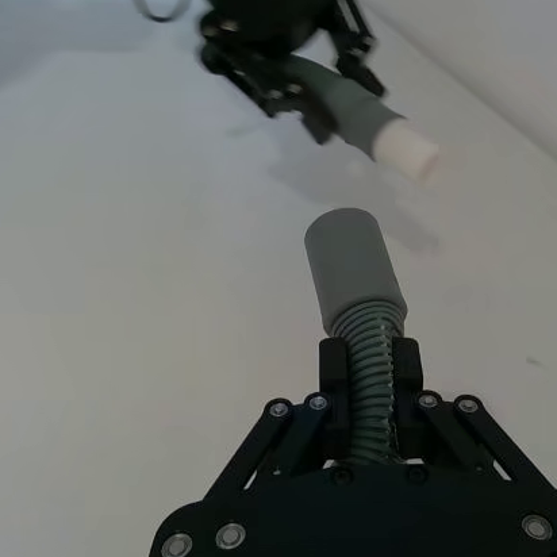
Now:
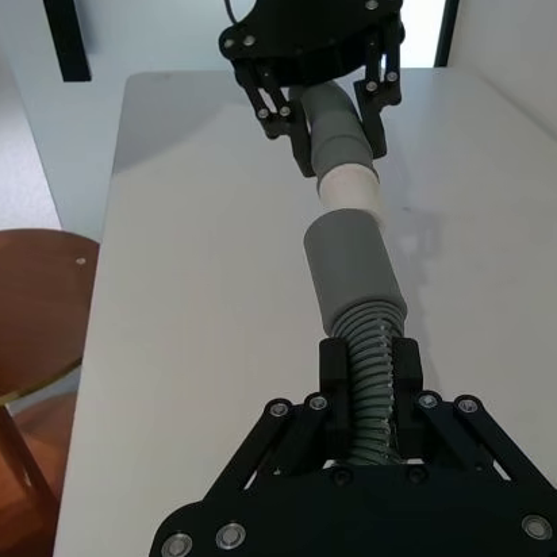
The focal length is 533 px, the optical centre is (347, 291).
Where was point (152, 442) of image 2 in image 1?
out of view
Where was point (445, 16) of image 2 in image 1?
out of view
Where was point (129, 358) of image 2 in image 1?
out of view
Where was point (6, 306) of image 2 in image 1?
out of view
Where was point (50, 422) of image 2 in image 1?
out of view
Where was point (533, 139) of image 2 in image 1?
[421, 68]
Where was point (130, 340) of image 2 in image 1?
out of view
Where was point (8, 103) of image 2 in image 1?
out of view
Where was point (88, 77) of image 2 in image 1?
out of view
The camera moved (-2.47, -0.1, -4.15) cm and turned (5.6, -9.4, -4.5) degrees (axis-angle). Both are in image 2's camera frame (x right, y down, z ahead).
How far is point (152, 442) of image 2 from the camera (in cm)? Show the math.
Same point in image 1: out of view, so can't triangulate
Depth ≈ 30.4 cm
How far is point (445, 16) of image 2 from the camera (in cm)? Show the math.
Same point in image 1: out of view, so can't triangulate
Depth ≈ 89.3 cm
